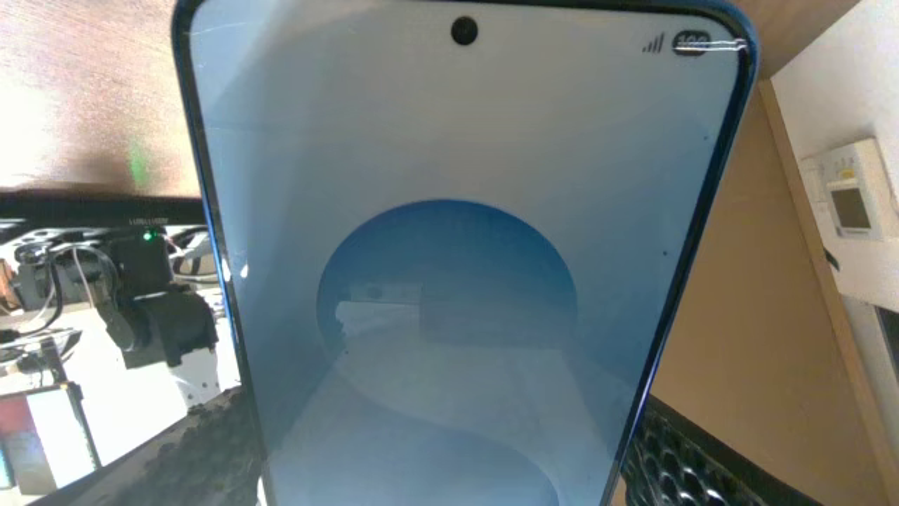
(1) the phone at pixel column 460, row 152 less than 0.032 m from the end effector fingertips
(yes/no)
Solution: no
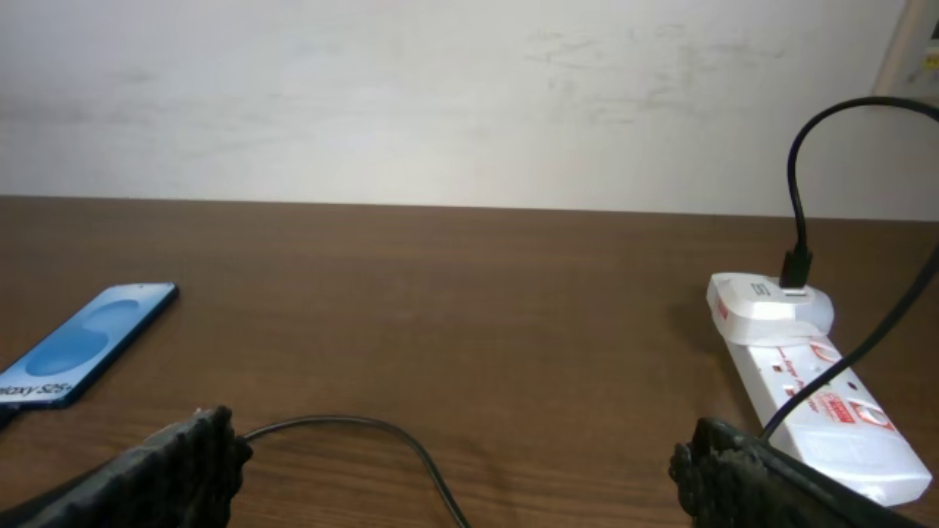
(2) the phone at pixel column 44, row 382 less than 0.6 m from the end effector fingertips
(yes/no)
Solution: yes
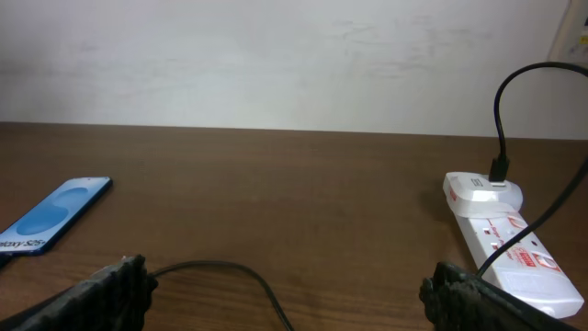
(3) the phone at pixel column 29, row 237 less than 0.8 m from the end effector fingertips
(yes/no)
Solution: yes
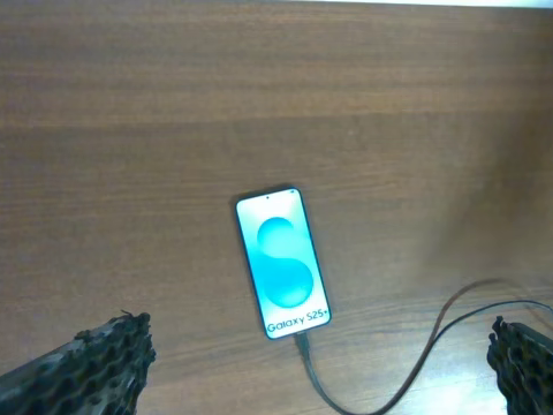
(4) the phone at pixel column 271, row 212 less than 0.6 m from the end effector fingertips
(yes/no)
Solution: yes
